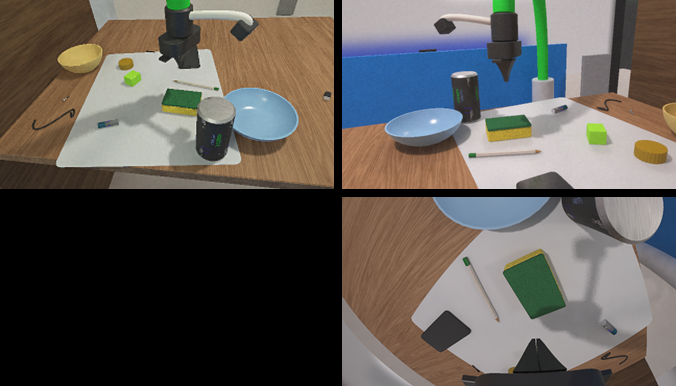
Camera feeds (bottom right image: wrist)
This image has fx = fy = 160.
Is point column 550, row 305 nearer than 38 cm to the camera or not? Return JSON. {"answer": true}
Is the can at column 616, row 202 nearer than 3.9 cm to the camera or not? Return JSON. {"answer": false}
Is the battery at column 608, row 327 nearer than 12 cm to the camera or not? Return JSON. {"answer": false}
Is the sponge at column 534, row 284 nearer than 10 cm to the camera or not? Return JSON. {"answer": false}
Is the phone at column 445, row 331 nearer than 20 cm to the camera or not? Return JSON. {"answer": false}
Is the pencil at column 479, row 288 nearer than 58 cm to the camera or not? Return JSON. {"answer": true}
